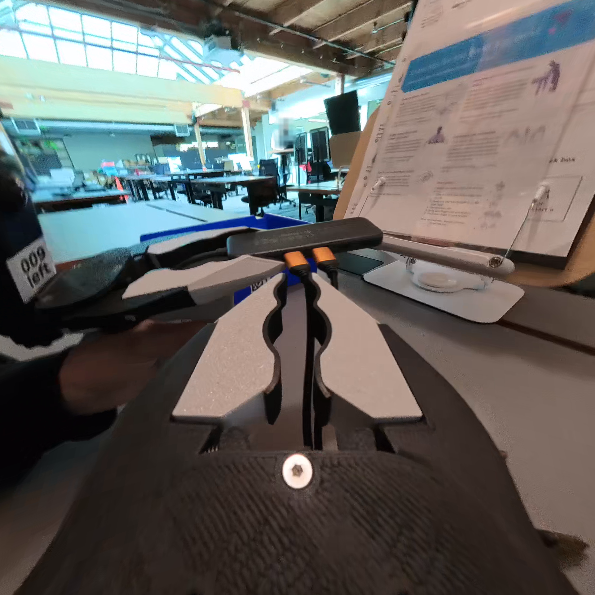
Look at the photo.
| the surface at (545,291) to the surface at (223,397) dist | 55.9 centimeters |
| the surface at (559,154) camera range | 25.9 centimeters |
| the surface at (90,323)/the surface at (545,291) closer to camera | the surface at (90,323) |
